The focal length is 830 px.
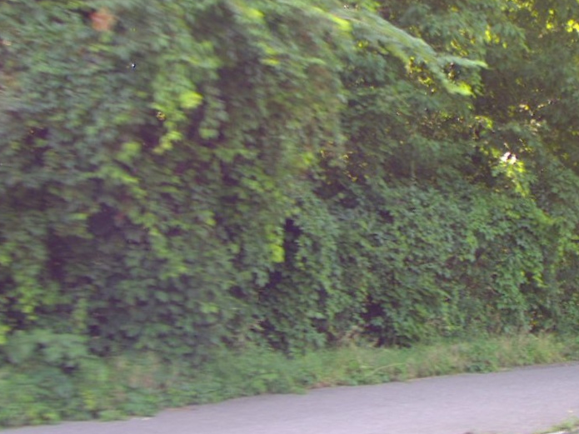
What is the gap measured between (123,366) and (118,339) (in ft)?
1.09

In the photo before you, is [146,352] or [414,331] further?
[414,331]

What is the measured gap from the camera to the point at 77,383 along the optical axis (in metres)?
8.23

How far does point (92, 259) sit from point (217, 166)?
2.10 meters

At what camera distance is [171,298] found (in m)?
9.37

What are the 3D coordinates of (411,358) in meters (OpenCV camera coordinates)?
(1.69, 1.93, 11.89)

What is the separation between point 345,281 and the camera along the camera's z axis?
43.2ft

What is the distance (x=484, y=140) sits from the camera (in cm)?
1651

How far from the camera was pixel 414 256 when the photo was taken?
553 inches

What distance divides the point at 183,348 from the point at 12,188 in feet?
8.91

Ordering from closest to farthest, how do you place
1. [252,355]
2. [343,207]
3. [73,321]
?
[73,321] → [252,355] → [343,207]

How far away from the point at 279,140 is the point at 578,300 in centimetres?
1010

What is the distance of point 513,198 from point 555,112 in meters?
3.17

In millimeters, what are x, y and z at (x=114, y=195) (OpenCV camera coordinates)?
(-1895, -231, 8824)

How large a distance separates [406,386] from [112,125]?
507 centimetres

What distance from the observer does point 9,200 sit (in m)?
9.00

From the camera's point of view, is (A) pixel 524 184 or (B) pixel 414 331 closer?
(B) pixel 414 331

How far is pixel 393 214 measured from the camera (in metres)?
14.3

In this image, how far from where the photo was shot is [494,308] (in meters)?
15.7

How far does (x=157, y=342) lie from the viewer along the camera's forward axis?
9246mm

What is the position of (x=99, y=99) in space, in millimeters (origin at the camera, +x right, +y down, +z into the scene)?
(-1855, -1110, 8016)

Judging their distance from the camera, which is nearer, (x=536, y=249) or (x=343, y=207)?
(x=343, y=207)

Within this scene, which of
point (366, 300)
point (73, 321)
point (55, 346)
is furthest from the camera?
point (366, 300)
